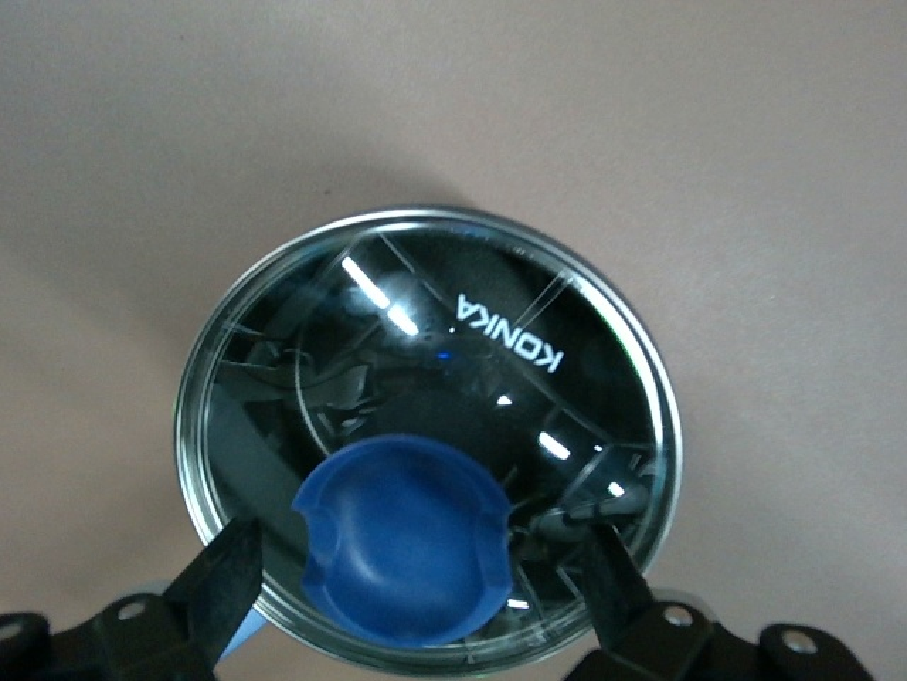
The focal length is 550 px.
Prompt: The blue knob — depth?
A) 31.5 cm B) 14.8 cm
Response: B

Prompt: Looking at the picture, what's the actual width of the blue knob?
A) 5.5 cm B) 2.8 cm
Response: A

